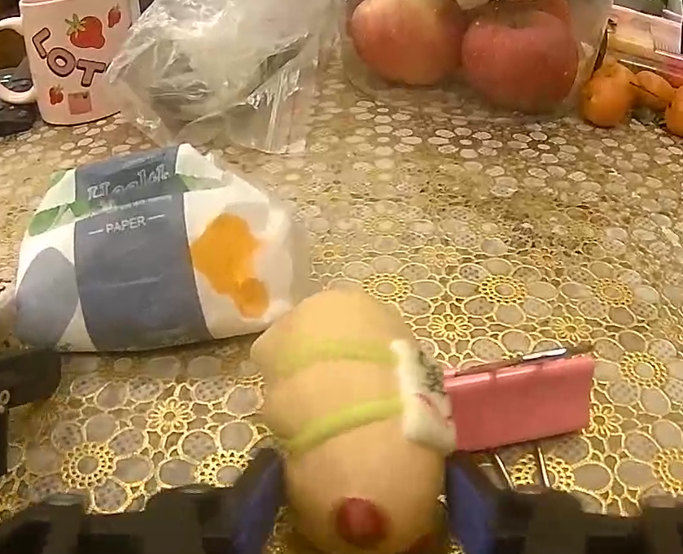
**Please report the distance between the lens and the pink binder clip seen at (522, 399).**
Its depth is about 0.173 m.

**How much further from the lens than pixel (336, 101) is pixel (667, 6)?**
Close to 0.951 m.

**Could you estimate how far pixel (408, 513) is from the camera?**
Approximately 0.121 m.

